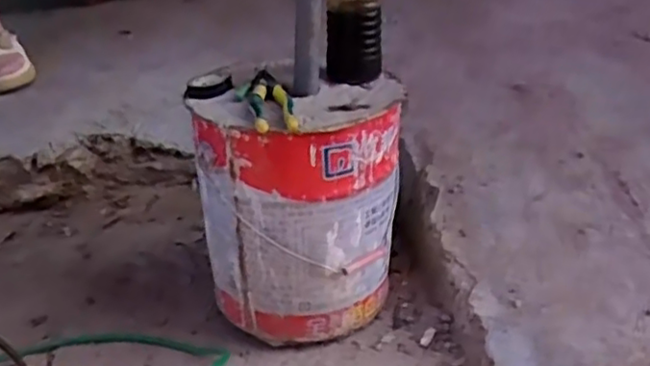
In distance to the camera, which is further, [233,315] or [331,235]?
[233,315]

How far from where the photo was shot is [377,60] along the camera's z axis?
88.9 centimetres

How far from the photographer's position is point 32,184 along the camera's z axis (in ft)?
4.182

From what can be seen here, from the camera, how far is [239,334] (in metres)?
0.941

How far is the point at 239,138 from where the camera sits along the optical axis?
0.774 metres

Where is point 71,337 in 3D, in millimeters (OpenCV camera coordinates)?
(-385, 234, 998)

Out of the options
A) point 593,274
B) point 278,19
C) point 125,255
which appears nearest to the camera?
point 593,274

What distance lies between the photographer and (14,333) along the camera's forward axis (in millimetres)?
1020

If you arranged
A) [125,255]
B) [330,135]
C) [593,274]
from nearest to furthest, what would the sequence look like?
1. [330,135]
2. [593,274]
3. [125,255]

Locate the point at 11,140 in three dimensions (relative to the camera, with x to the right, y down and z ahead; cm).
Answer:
(-60.4, -8.2, 126.4)

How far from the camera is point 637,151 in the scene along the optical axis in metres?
1.044

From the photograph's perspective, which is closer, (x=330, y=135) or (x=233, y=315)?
(x=330, y=135)

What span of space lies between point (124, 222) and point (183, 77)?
0.303 m

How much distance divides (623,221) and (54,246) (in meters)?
0.977

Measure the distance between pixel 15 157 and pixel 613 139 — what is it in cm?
108.2

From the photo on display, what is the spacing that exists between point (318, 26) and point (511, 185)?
1.368ft

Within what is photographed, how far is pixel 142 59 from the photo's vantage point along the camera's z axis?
1356mm

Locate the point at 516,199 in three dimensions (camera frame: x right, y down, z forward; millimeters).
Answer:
(298, 26, 1021)

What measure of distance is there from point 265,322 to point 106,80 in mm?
675

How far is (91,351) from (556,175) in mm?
755

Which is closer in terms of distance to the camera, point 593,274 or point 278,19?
point 593,274

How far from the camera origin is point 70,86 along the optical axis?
1.330 m

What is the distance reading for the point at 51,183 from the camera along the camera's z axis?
1.280m
